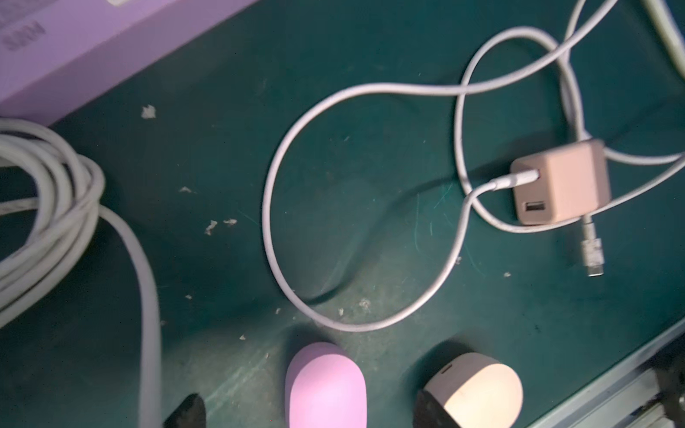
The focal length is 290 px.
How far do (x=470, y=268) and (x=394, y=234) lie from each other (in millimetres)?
58

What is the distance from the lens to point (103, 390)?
0.125 meters

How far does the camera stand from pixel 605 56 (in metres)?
0.236

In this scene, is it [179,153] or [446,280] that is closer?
[179,153]

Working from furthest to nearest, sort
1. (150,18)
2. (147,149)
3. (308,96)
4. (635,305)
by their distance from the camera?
(635,305)
(308,96)
(147,149)
(150,18)

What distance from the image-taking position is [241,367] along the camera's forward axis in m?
0.148

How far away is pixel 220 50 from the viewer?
0.485 ft

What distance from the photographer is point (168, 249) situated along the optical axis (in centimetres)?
13.7

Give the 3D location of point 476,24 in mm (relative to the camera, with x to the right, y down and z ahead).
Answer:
(81, -110, 201)

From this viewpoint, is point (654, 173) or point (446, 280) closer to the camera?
point (446, 280)

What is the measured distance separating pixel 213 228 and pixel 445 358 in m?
0.162

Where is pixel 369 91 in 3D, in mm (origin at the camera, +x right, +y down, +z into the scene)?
(14, -64, 172)

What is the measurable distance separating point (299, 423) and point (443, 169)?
15.7cm

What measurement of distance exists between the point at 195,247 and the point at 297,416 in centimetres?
9.4

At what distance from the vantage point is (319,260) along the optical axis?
16.4 cm

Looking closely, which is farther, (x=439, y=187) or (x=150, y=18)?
(x=439, y=187)

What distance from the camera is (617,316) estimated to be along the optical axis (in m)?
0.240

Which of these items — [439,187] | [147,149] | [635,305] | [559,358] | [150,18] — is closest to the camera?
[150,18]

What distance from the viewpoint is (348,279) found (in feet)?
0.557

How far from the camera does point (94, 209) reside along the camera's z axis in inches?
4.48

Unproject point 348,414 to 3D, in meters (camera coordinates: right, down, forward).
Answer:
(0.003, 0.096, 0.144)

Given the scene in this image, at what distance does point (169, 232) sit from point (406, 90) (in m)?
0.149

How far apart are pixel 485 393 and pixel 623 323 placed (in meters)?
0.149
